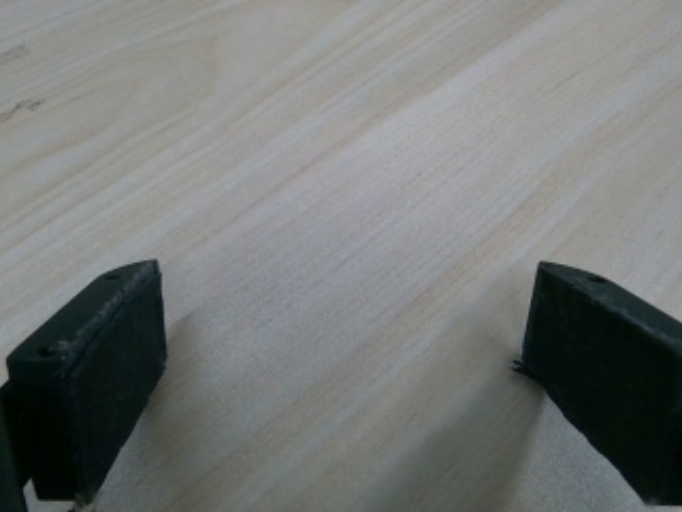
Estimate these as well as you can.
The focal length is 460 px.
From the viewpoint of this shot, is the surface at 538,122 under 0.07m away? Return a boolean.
False
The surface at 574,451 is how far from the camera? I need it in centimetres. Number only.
8.7
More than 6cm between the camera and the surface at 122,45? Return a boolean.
True
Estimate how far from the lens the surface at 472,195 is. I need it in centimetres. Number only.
13.1
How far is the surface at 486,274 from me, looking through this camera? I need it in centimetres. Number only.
12.0
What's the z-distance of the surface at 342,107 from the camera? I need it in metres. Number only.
0.144
